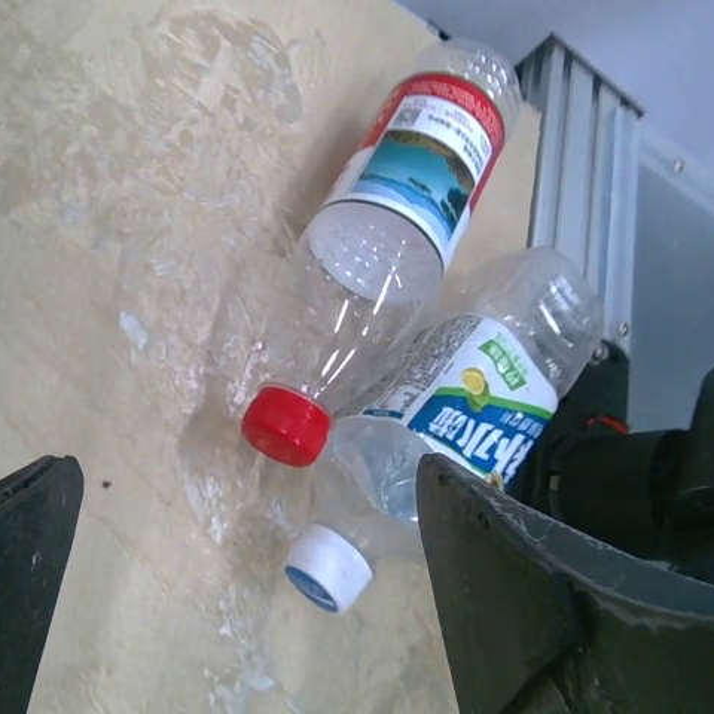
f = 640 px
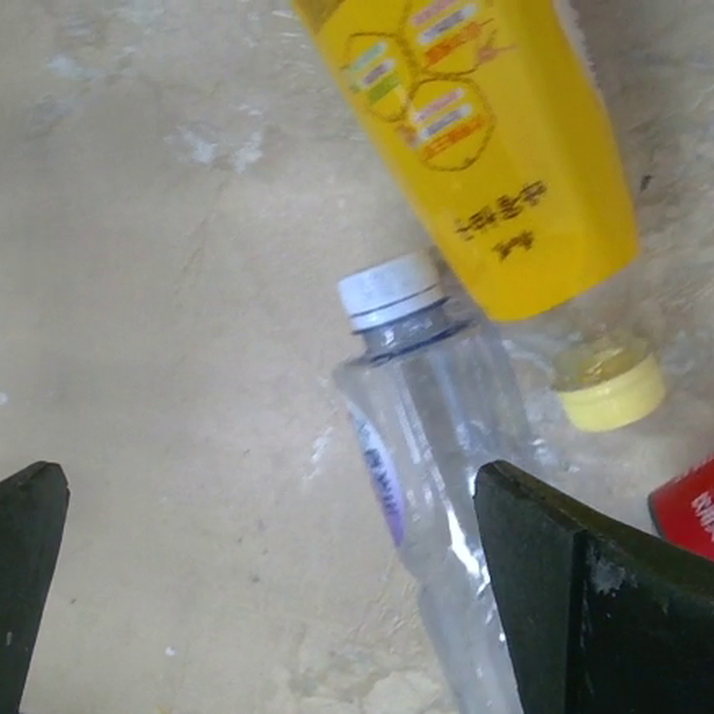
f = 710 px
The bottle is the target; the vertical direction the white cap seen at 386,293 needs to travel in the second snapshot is up.
